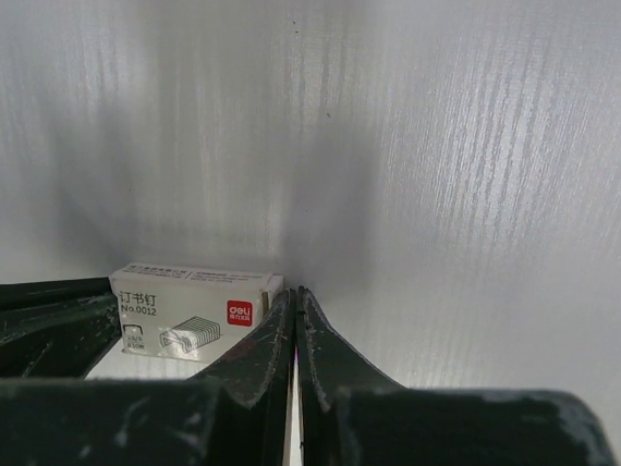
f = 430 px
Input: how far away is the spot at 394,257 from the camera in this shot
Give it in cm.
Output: 13.8
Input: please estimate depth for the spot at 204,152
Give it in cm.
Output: 13.6
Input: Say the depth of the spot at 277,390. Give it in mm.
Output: 68
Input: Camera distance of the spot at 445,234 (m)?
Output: 0.133
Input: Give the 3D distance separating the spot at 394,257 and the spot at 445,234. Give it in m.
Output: 0.017
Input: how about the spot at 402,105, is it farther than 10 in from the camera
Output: No
